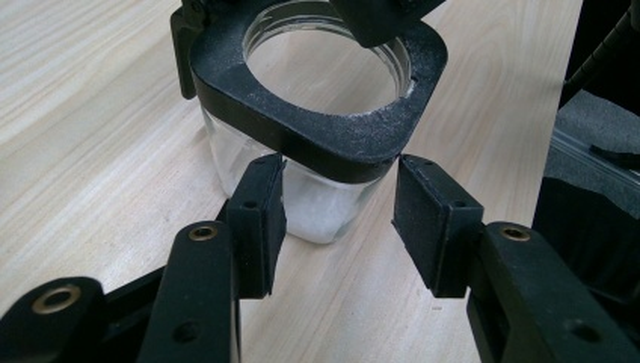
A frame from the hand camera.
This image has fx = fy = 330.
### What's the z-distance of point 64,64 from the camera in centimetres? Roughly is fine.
19cm

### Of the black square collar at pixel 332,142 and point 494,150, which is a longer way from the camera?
point 494,150

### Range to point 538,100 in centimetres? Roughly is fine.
24cm

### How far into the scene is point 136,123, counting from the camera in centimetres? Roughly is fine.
18cm

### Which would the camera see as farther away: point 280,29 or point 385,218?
point 385,218

